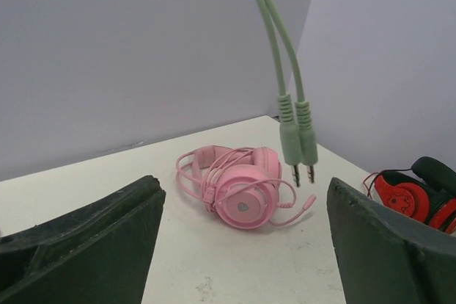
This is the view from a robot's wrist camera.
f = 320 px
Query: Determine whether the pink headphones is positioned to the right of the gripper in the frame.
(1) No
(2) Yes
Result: 1
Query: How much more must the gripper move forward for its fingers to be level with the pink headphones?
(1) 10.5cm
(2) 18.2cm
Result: 2
